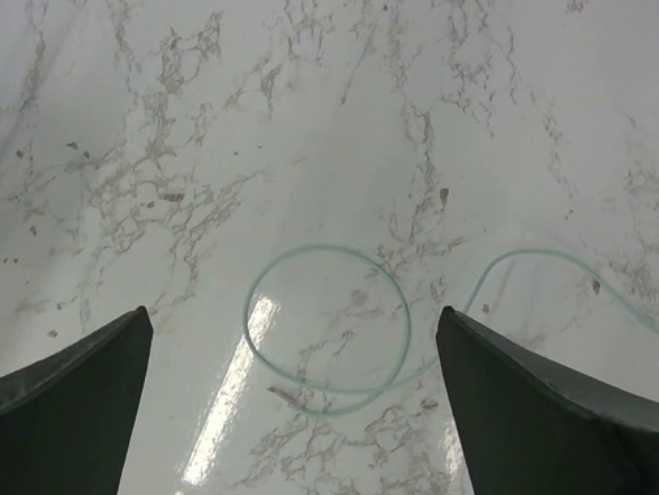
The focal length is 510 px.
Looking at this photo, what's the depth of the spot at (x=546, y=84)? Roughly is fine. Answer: 0.42 meters
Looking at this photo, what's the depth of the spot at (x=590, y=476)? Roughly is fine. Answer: 0.07 meters
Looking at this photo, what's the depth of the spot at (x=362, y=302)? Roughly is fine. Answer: 0.41 meters
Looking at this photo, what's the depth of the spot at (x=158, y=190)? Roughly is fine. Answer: 0.46 meters
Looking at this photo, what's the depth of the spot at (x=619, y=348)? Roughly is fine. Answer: 0.37 meters
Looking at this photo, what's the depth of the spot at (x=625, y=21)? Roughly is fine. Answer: 0.42 meters
